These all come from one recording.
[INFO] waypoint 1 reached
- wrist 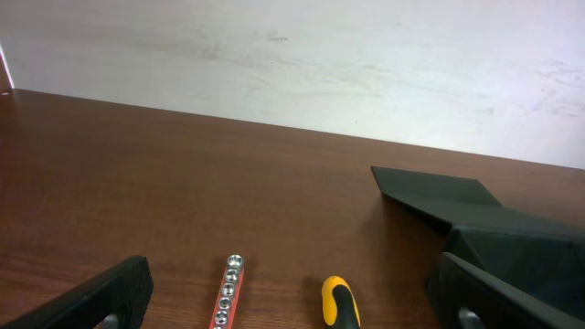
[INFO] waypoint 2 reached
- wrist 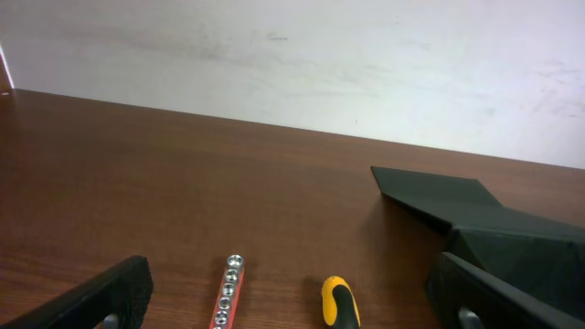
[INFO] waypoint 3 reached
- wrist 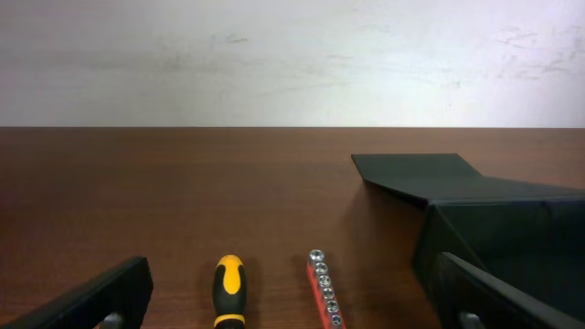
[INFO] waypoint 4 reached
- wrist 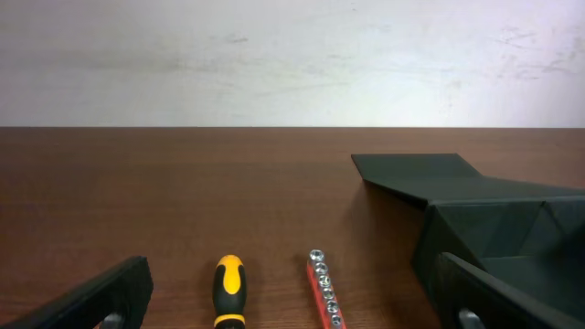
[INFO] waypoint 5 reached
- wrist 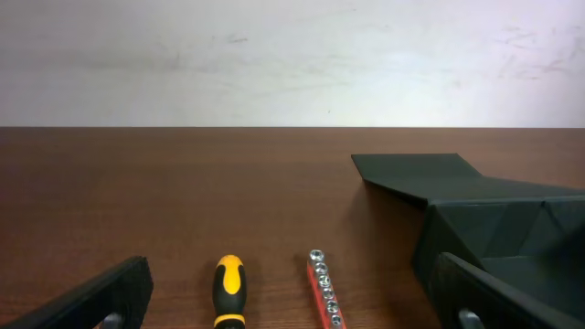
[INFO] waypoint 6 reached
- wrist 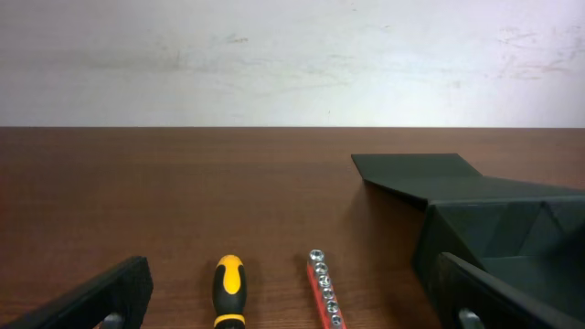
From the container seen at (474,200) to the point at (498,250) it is 0.095 meters.
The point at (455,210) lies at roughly 0.293 meters from the camera.
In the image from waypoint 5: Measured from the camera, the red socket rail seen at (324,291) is 0.265 meters away.
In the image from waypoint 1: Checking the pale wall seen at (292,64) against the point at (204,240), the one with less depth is the point at (204,240).
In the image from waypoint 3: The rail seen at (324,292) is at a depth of 0.264 meters.
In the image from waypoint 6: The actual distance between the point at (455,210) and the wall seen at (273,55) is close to 0.422 meters.
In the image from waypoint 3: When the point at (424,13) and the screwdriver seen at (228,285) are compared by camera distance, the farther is the point at (424,13).
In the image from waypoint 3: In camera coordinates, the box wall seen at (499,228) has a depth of 0.322 meters.
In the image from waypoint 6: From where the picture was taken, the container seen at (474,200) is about 0.297 meters away.
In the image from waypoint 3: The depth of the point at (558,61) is 0.618 meters.
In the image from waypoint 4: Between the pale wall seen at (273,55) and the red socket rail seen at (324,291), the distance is 0.445 meters.
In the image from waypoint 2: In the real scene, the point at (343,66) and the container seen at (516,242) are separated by 0.409 meters, point to point.
